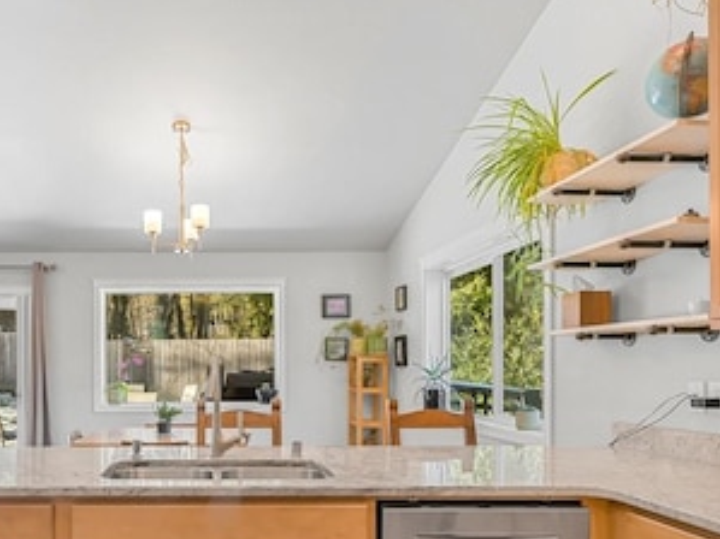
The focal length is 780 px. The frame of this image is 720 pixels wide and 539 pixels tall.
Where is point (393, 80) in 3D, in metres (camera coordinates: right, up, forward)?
(0.15, 1.03, 4.54)

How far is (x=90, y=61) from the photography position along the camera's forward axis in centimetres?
410

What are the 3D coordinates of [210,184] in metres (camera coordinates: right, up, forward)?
(-1.07, 0.60, 5.49)

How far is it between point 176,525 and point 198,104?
308 centimetres

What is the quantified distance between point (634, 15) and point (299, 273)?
161 inches

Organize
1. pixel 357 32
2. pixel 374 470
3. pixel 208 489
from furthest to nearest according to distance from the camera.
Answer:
pixel 357 32 > pixel 374 470 > pixel 208 489

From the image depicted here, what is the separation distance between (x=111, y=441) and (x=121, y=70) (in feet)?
6.70

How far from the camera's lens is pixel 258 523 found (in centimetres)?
203

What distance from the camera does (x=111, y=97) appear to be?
173 inches

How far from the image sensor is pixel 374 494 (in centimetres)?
210

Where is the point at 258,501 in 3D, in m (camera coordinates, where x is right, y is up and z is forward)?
(-0.27, -0.63, 2.03)

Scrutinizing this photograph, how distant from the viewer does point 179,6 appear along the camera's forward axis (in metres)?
3.79

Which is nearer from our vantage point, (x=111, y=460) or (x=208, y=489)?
(x=208, y=489)

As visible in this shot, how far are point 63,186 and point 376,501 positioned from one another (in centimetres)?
405

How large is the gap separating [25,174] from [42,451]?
117 inches

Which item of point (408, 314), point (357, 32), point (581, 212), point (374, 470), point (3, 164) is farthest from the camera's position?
point (408, 314)

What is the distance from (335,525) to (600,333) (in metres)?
1.47

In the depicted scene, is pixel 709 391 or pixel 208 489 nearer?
pixel 208 489

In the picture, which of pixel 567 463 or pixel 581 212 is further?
pixel 581 212

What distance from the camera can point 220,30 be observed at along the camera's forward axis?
3981mm

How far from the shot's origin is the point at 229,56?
4186 millimetres

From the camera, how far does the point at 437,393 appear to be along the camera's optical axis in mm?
4946

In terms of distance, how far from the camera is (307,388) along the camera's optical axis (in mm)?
6836
